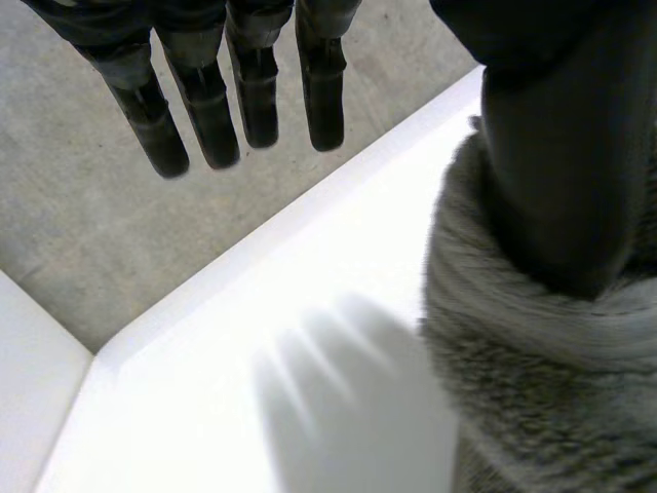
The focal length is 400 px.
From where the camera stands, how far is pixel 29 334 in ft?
1.576

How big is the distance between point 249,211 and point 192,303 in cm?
17.9

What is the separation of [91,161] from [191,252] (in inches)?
7.08

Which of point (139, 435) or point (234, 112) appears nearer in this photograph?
point (139, 435)

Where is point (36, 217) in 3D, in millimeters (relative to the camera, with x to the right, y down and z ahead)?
(-390, -44, 532)

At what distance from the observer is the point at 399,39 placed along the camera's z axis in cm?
65.3

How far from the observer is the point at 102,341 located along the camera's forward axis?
58.6 centimetres

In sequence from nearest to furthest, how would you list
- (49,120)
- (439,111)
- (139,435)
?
(139,435) → (49,120) → (439,111)

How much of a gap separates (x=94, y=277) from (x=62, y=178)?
0.142 meters

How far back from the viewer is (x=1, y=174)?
1.672ft

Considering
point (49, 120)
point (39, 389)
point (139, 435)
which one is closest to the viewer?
point (139, 435)

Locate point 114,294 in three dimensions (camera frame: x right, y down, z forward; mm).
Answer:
(-313, 65, 583)

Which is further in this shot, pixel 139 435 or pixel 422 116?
pixel 422 116

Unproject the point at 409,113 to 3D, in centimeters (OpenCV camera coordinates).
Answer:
(13.5, -23.2, 68.3)

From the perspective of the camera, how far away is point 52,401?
0.434m

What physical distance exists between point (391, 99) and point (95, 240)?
504mm

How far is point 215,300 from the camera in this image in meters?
0.478

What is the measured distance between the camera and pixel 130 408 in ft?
1.202

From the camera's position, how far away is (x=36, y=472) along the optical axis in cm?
35.2

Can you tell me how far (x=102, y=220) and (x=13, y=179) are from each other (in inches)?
4.40

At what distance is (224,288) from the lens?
494 millimetres

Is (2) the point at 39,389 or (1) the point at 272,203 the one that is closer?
(2) the point at 39,389

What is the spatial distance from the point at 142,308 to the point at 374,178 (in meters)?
0.390
